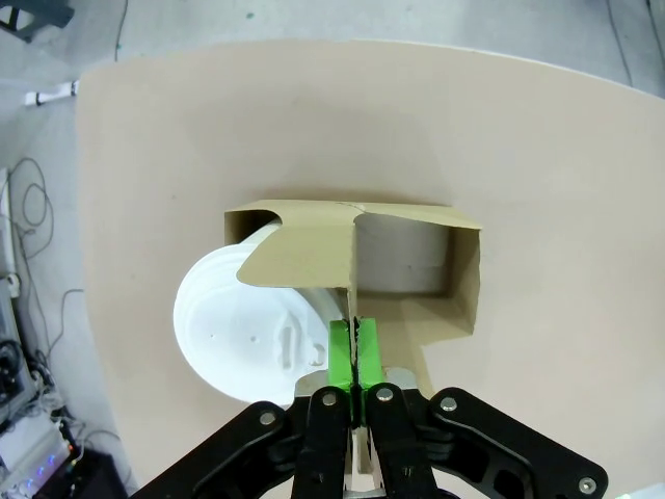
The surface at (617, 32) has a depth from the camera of 38 inches.
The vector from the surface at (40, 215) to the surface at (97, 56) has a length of 29 inches.
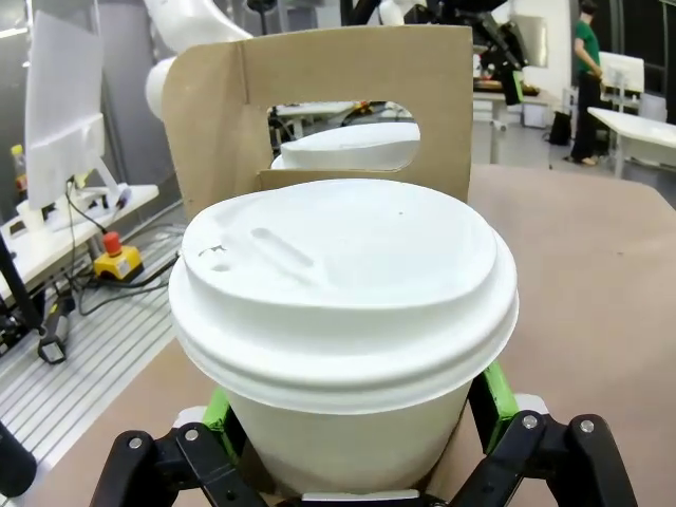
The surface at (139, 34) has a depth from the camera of 108 inches.
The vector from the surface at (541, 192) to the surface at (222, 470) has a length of 24 inches.
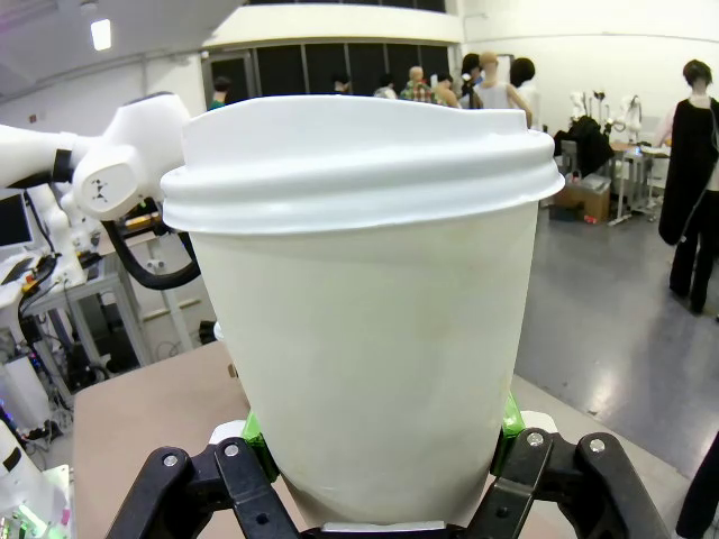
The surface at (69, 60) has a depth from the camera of 145 inches.
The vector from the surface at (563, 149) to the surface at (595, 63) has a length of 87 inches.
